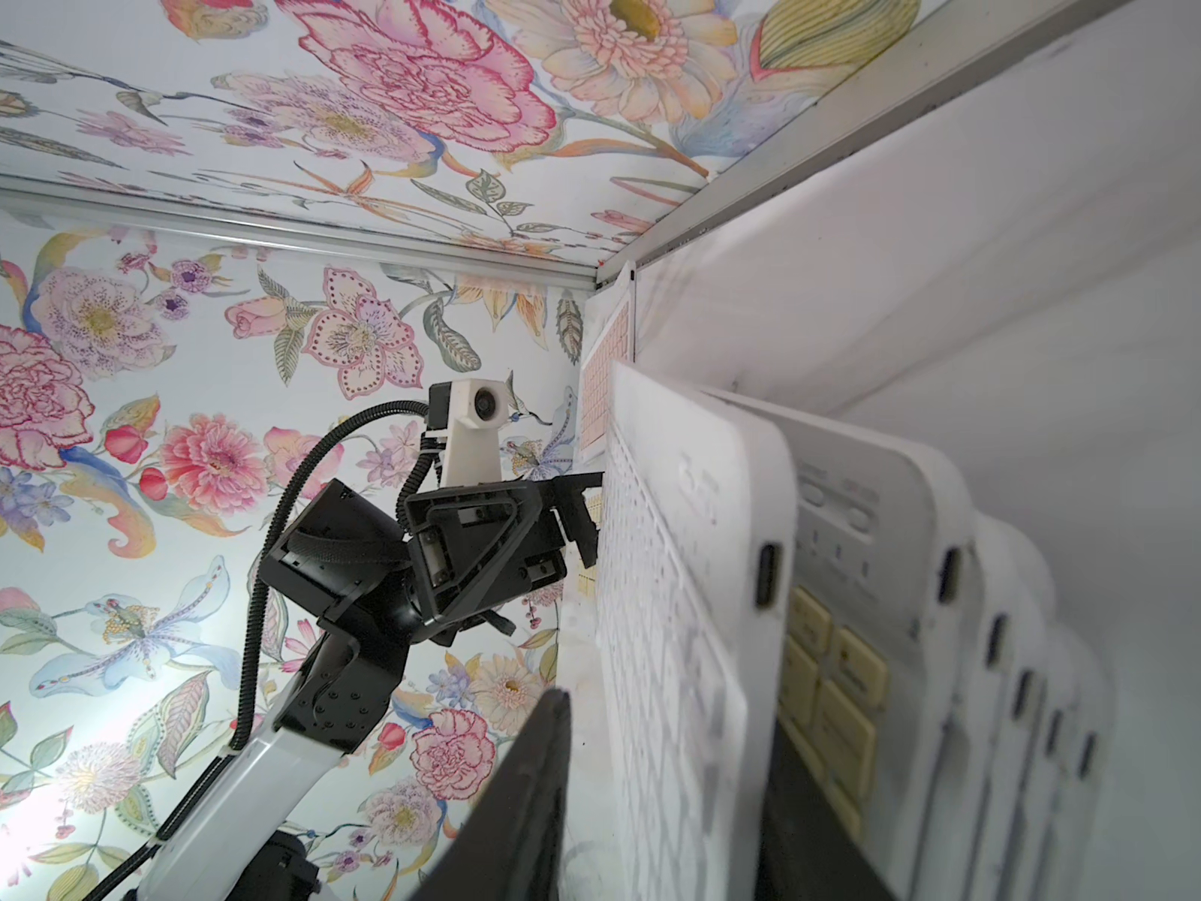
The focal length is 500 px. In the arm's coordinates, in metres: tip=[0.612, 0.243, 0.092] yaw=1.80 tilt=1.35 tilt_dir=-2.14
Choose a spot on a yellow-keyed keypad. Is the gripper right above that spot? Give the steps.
Yellow-keyed keypad: pixel (796, 686)
Going straight down, the gripper lands at: (793, 711)
Gap right in the image ≈ 0.002 m
Gap up in the image ≈ 0.005 m
Image right, in the arm's axes = (cos(yaw), sin(yaw)) = (cos(1.80), sin(1.80)) = (-0.227, 0.974)
Image up, in the arm's axes = (-sin(yaw), cos(yaw)) = (-0.974, -0.227)
Move = gap right * image right + gap up * image up = 0.002 * (-0.227, 0.974) + 0.005 * (-0.974, -0.227) = (-0.005, 0.001) m
New position = tip + move = (0.612, 0.243) + (-0.005, 0.001) = (0.607, 0.244) m
Length of the move = sqrt((-0.005)^2 + 0.001^2) = 0.005 m
Lined up (within 0.02 m)? 0.005 < 0.02, so yes
